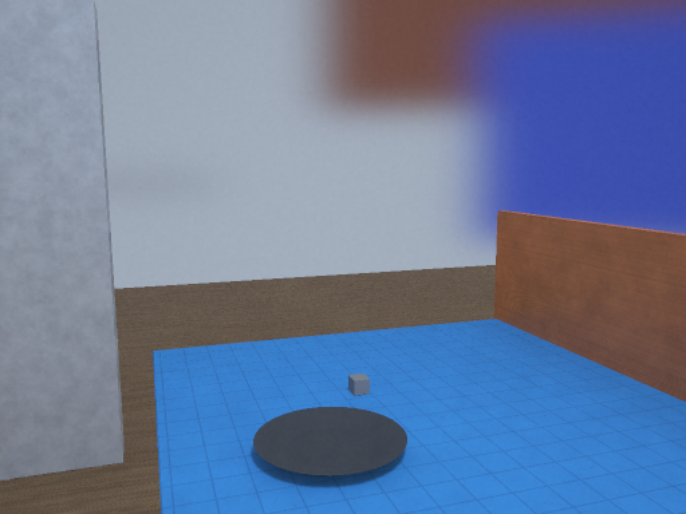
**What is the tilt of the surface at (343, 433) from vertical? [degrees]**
88

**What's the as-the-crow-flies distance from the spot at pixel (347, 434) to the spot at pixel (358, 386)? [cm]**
16.4

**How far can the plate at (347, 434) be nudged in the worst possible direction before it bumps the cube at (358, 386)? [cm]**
9.5

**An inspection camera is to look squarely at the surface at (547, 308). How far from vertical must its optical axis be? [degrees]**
90

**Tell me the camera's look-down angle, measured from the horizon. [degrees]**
9

